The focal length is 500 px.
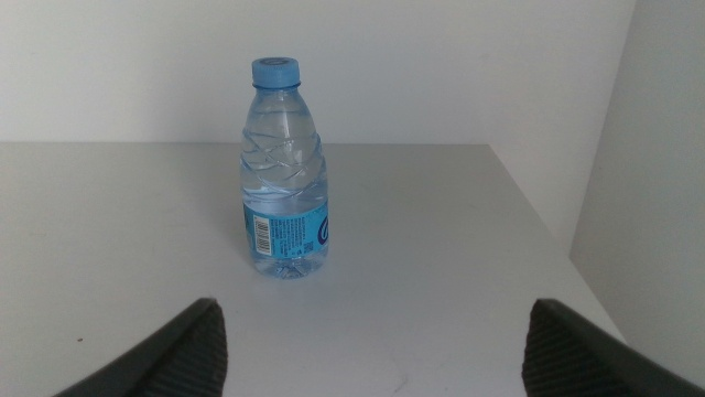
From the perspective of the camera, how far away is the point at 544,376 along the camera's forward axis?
0.353 ft

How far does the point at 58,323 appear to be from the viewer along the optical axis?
0.360 m

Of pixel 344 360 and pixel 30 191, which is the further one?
pixel 30 191

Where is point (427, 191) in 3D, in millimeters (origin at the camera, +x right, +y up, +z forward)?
(85, 7, 560)

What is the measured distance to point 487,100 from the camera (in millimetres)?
652

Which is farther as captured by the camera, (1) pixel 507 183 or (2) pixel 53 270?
(1) pixel 507 183

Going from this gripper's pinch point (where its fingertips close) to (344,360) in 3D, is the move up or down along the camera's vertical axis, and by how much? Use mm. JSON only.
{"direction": "down", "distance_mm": 78}

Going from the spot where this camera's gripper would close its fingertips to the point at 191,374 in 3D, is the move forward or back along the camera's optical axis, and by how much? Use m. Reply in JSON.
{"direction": "back", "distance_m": 0.023}

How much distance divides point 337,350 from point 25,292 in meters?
0.247

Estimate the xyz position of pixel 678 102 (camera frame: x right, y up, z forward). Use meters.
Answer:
(0.346, 0.102, 0.532)

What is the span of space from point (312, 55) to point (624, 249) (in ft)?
1.515

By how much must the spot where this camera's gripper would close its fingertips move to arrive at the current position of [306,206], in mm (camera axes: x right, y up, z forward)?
(-41, 25, 251)

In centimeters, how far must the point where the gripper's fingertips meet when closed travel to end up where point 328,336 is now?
25.0

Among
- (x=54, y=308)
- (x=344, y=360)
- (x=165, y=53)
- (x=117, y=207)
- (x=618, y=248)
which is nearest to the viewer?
(x=344, y=360)

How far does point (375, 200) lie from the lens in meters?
0.538

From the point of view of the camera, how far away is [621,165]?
2.097 ft

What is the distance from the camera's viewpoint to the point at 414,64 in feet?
2.041

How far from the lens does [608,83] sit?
64.9 cm

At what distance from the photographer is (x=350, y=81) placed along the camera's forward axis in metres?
0.628

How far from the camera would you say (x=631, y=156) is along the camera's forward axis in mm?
617

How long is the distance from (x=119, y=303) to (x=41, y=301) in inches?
2.29

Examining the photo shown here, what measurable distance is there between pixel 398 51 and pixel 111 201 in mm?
368

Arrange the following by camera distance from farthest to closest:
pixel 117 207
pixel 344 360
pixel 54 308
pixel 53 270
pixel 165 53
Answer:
pixel 165 53 → pixel 117 207 → pixel 53 270 → pixel 54 308 → pixel 344 360

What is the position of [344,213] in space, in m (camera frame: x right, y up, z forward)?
(-0.009, -0.016, 0.510)

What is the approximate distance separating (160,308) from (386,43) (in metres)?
0.400

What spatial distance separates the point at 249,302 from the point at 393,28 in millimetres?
377

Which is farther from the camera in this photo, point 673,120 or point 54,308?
point 673,120
